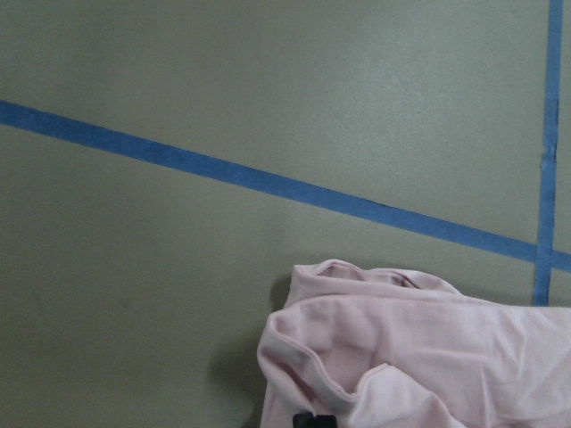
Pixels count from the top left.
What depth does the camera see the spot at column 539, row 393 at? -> 19.8 cm
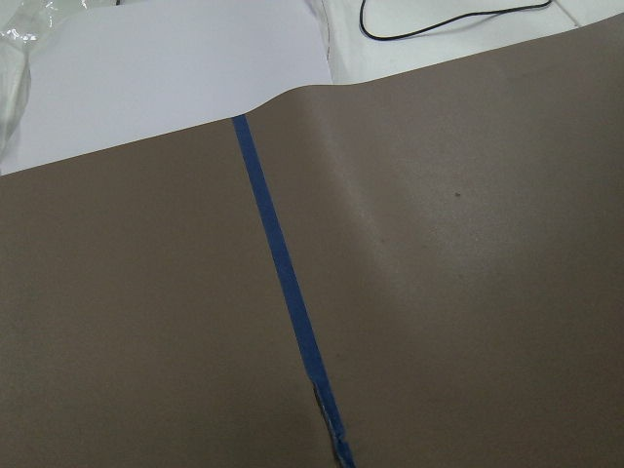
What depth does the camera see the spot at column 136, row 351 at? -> 25.8 cm
